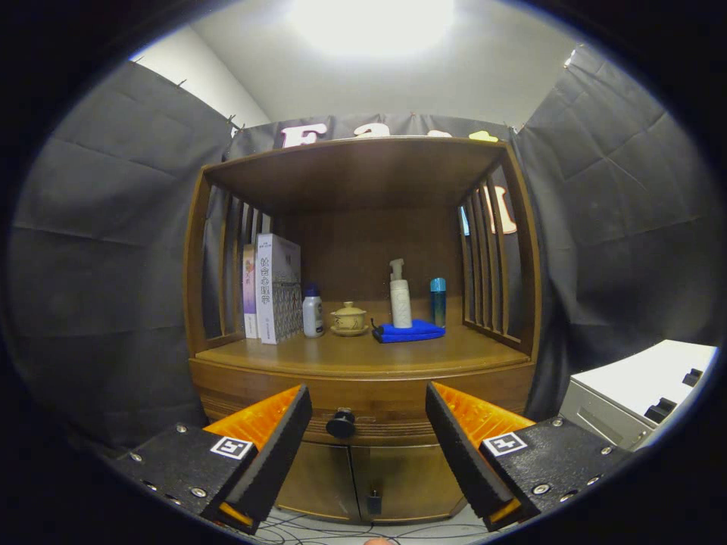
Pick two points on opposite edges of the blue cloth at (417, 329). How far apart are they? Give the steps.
Physical size ≈ 14.2 cm
Edge pixels: (373, 334), (443, 327)
Size in the image = √((443 − 373)² + (334 − 327)²) = 70 px
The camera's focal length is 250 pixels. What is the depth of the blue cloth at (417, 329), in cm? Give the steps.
Depth = focal length × physical size / size in the image = 250 × 14.2 / 70 = 50.7 cm
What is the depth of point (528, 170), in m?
1.046
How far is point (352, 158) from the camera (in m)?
0.378
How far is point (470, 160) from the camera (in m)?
0.366
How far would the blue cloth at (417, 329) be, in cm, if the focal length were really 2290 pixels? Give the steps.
Depth = focal length × physical size / size in the image = 2290 × 14.2 / 70 = 464.5 cm
